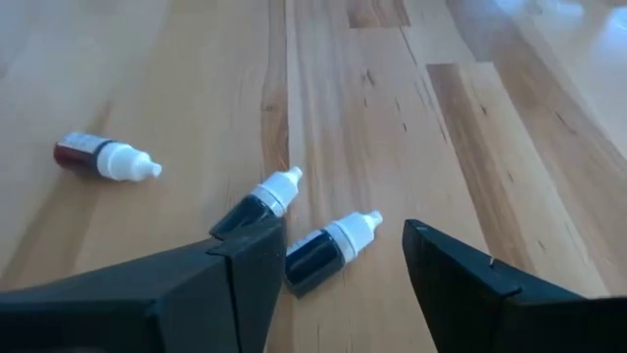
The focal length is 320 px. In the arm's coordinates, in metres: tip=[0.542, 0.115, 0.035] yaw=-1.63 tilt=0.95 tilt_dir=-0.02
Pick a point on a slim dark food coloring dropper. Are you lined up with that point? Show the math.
Slim dark food coloring dropper: pixel (265, 204)
Spot straight below the gripper: (348, 253)
Error right in the image: about -0.035 m
Error up in the image: about 0.020 m
Image right, in the arm's axes = (cos(yaw), sin(yaw)) = (cos(-1.63), sin(-1.63)) = (-0.059, -0.998)
Image up, in the arm's axes = (-sin(yaw), cos(yaw)) = (0.998, -0.059)
Move = error right * image right + error up * image up = -0.035 * (-0.059, -0.998) + 0.020 * (0.998, -0.059) = (0.022, 0.034) m
Goal = tip + move = (0.542, 0.115) + (0.022, 0.034) = (0.564, 0.149) m
Length of the move = sqrt(0.022^2 + 0.034^2) = 0.040 m
Lined up (within 0.02 m)? 0.040 >= 0.02, so no
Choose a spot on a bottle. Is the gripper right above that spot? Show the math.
Bottle: pixel (327, 249)
Spot straight below the gripper: (348, 253)
Error right in the image: about -0.009 m
Error up in the image: about 0.001 m
Image right, in the arm's axes = (cos(yaw), sin(yaw)) = (cos(-1.63), sin(-1.63)) = (-0.059, -0.998)
Image up, in the arm's axes = (-sin(yaw), cos(yaw)) = (0.998, -0.059)
Move = error right * image right + error up * image up = -0.009 * (-0.059, -0.998) + 0.001 * (0.998, -0.059) = (0.002, 0.009) m
Goal = tip + move = (0.542, 0.115) + (0.002, 0.009) = (0.544, 0.124) m
Length of the move = sqrt(0.002^2 + 0.009^2) = 0.009 m
Lined up (within 0.02 m)? 0.009 < 0.02, so yes
